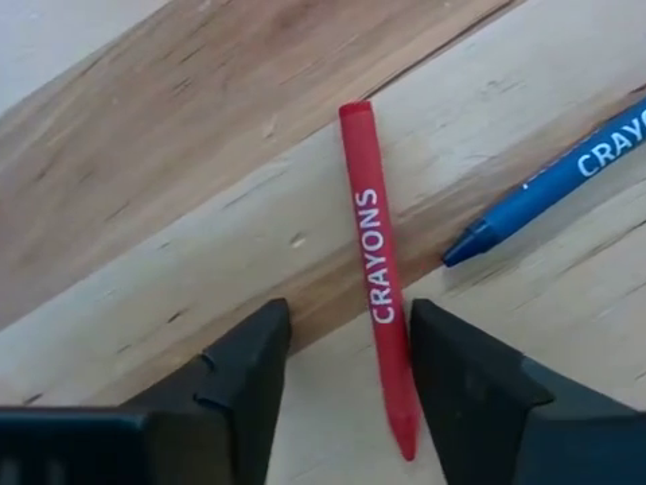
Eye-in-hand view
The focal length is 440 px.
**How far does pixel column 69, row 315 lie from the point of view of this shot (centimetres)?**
10.5 centimetres

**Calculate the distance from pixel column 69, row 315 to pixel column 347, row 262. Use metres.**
0.069 metres

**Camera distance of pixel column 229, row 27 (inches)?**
3.8 inches

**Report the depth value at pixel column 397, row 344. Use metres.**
0.099 metres

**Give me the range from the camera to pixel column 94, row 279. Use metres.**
0.103 metres

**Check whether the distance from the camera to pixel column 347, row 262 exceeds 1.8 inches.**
yes

